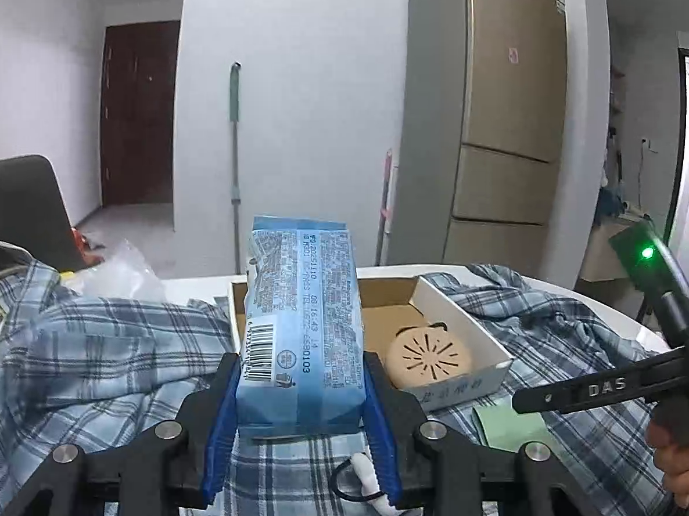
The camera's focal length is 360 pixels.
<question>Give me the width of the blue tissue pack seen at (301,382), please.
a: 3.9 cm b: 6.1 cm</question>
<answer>a</answer>
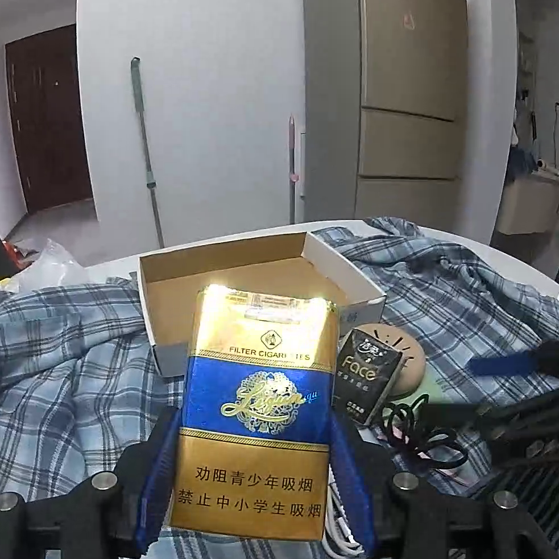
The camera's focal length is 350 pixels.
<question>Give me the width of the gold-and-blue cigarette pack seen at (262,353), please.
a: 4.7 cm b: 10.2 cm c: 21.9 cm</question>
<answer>a</answer>
